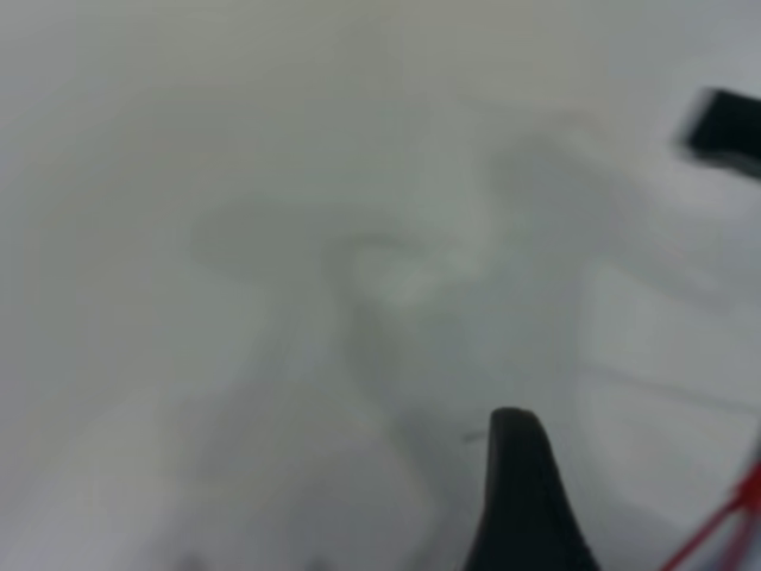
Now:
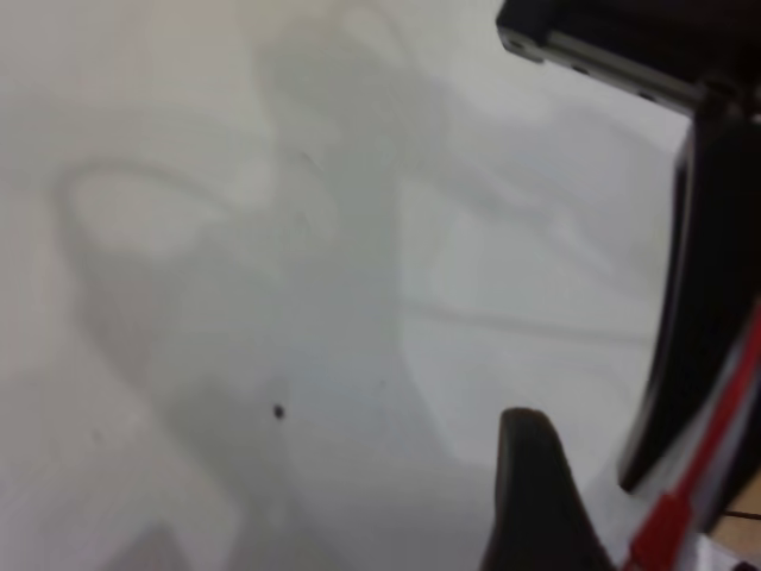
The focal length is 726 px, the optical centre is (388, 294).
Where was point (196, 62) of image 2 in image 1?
[446, 167]
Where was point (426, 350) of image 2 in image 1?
[618, 403]
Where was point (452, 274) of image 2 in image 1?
[645, 342]
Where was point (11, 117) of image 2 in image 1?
[325, 205]
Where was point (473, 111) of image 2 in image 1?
[672, 205]
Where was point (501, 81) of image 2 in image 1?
[700, 180]
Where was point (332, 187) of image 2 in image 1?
[544, 263]
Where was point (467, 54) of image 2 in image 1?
[669, 157]
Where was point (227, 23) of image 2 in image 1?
[470, 138]
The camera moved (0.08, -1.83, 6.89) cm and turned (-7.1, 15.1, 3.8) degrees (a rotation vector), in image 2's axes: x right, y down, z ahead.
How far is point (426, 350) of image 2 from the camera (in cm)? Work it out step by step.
In image 1: (618, 403)
Lens distortion: small
With the camera's turn undone = (618, 403) rotated by (7.1, -15.1, -3.8) degrees = (422, 300)
Shift in y = 300 − 350 = -50 px
Pixels from centre = 300 − 294 = 6 px
Depth = (focal length × move down − pixels from centre × move ahead) ÷ shift = (726 × (-1.83) − 6 × 6.89) ÷ (-50) = (-1328.58 − 41.34) ÷ (-50) = -1369.92 ÷ (-50) = 27.4 cm
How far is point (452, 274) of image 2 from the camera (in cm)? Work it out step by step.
In image 1: (645, 342)
Lens distortion: small
With the camera's turn undone = (645, 342) rotated by (7.1, -15.1, -3.8) degrees = (443, 241)
Shift in y = 241 − 274 = -33 px
Pixels from centre = 241 − 294 = -53 px
Depth = (focal length × move down − pixels from centre × move ahead) ÷ shift = (726 × (-1.83) − (-53) × 6.89) ÷ (-33) = (-1328.58 − (-365.17)) ÷ (-33) = -963.41 ÷ (-33) = 29.2 cm
